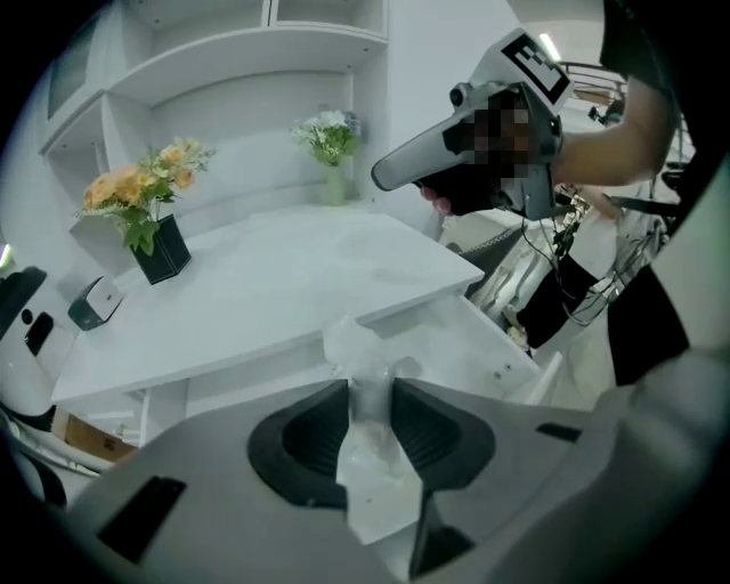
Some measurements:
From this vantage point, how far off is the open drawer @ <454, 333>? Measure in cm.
32.4 centimetres
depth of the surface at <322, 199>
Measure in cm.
61.1 centimetres
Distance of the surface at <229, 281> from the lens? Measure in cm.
24.5 centimetres
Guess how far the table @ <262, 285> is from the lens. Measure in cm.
23.7 centimetres
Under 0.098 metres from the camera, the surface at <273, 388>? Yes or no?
no
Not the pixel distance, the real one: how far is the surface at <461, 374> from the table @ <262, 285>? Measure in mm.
361 millimetres
